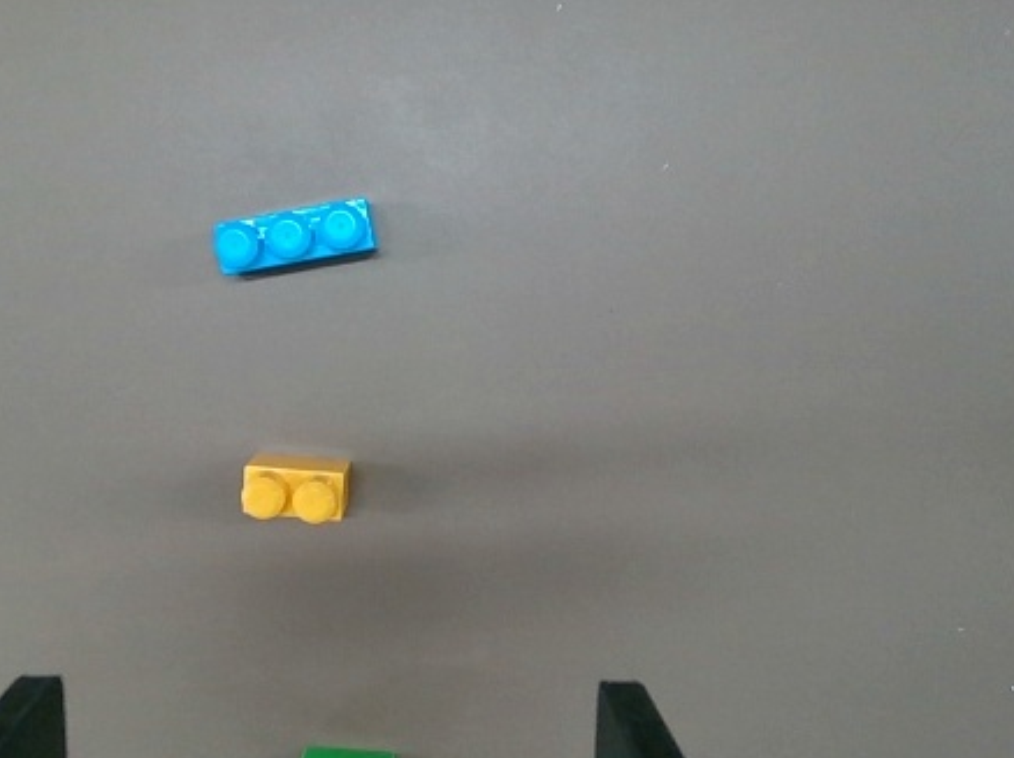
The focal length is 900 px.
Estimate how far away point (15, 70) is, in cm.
57.4
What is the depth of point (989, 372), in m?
0.568
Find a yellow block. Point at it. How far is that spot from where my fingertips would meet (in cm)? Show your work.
Where the fingertips would meet: at (335, 699), depth ≈ 16.4 cm
Yellow block: at (300, 487), depth ≈ 54.9 cm
Ahead = object depth - fingertip depth = 54.9 - 16.4 = 38.5 cm
Right of the fingertips ≈ -4.6 cm
Down from the fingertips ≈ 1.6 cm
Total distance = sqrt(ahead^2 + right^2 + down^2) = sqrt(38.5^2 + (-4.6)^2 + 1.6^2) = 38.8 cm
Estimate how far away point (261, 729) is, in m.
0.614
